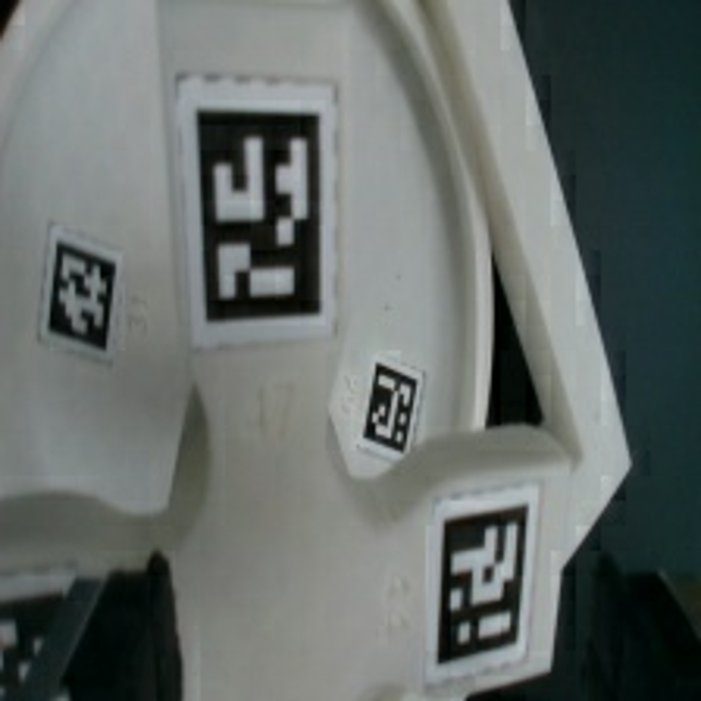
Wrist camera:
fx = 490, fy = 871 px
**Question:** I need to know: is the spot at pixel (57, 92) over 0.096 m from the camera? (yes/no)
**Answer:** yes

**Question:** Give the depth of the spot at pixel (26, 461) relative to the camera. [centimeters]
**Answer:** about 18.5 cm

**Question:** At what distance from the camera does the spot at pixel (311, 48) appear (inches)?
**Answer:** about 3.1 in

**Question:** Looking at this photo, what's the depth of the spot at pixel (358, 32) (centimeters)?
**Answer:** about 19.4 cm

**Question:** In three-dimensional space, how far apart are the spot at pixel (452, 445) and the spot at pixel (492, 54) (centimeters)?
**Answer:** about 10.9 cm

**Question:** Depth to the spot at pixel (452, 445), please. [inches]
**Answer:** about 4.3 in

